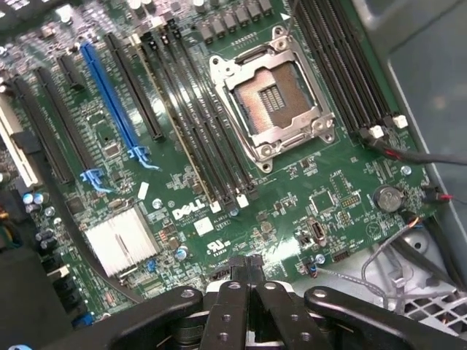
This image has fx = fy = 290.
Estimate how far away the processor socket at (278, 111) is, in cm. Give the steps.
True size ≈ 8.4 cm
Endpoints: (249, 50), (295, 146)
Apparent size = √((295 - 249)² + (146 - 50)²) = 106 px
Distance = focal length × true size / apparent size = 290 × 8.4 / 106 = 23.0 cm
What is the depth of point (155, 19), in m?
0.21
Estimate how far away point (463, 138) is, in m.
0.19
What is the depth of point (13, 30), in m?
0.23
